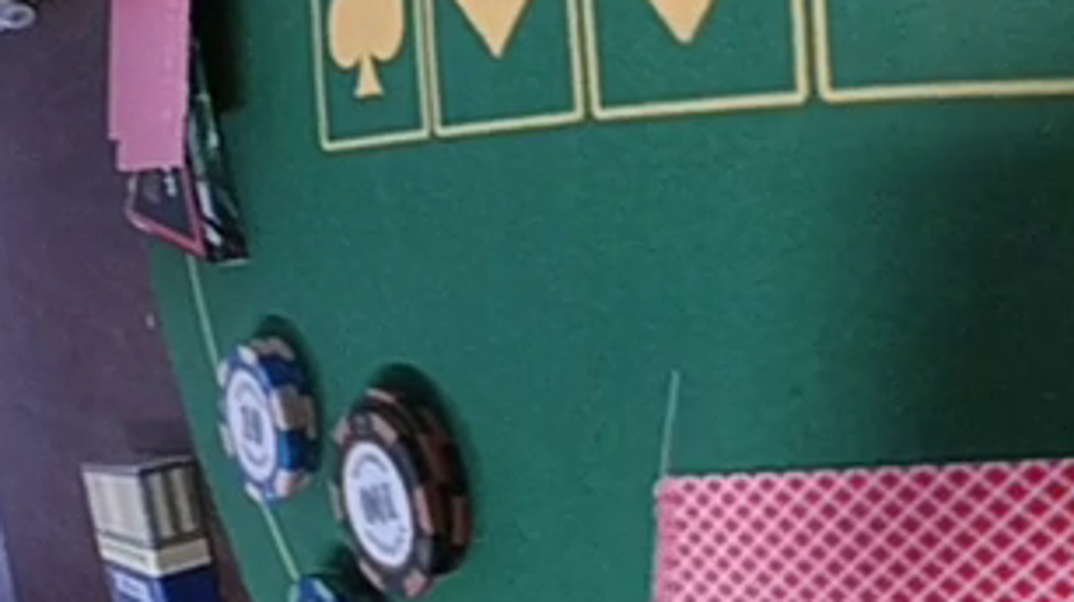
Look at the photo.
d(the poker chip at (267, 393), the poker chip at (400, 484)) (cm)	6
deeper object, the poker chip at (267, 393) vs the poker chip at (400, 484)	poker chip at (267, 393)
